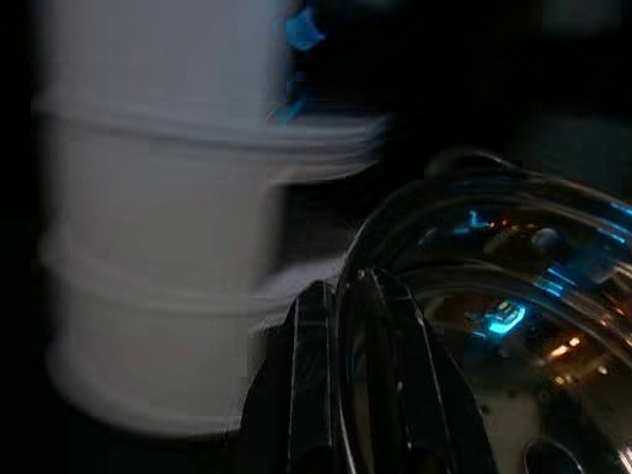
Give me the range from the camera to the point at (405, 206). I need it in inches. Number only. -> 5.5
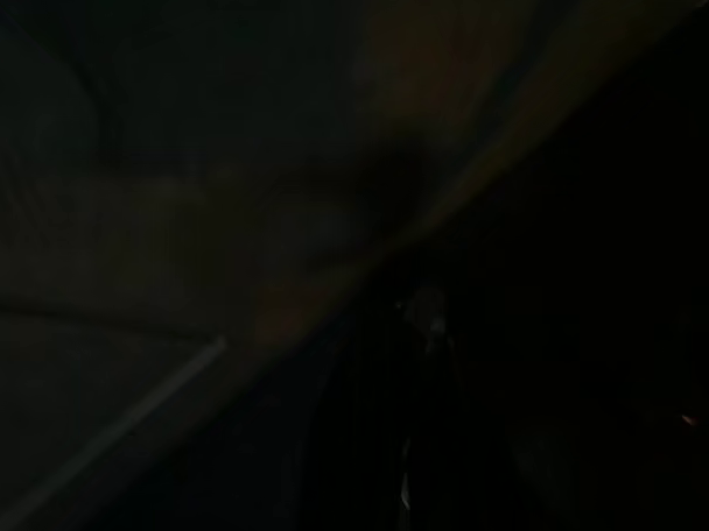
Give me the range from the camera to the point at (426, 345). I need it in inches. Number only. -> 3.5
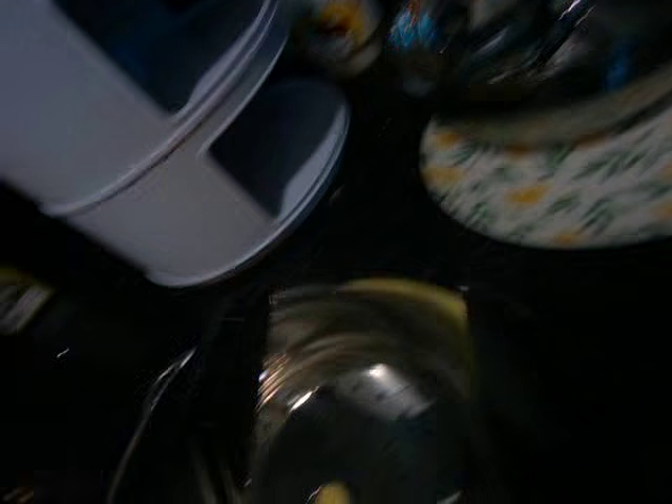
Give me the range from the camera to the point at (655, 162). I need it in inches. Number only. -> 7.9
